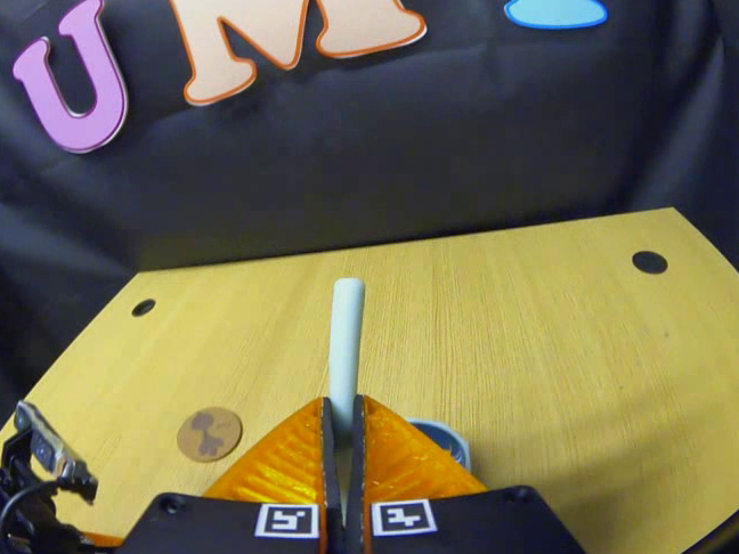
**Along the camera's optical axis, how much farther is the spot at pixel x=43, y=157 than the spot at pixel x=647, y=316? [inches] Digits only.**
3.6

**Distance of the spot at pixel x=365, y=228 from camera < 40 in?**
Yes.

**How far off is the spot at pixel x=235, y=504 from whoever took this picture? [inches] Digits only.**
2.6

